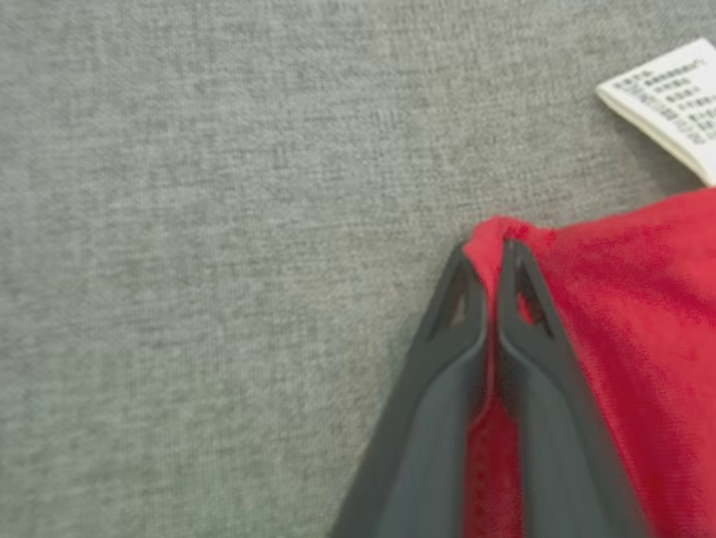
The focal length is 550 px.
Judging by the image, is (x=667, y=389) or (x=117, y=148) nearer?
(x=667, y=389)

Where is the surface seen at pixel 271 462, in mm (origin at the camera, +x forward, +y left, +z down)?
(87, 12, 29)

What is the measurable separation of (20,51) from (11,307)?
4.6 cm

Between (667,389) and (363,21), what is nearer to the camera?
(667,389)

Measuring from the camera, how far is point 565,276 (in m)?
0.086

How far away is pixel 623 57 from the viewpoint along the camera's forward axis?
0.303 ft

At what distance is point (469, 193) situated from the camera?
0.091 metres

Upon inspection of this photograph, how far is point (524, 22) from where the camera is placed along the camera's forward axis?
0.315 ft

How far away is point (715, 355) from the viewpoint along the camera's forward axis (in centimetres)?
7.9

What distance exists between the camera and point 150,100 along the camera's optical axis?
101 mm

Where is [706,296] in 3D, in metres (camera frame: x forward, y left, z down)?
(0.081, -0.057, 0.005)

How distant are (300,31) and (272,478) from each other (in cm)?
7.6

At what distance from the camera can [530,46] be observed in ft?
0.311

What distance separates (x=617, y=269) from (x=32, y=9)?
0.378ft

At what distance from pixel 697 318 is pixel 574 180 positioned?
3.1cm

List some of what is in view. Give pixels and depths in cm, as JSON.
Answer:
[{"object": "care label", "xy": [697, 112], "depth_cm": 8.4}]

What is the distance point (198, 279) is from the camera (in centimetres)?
9.3
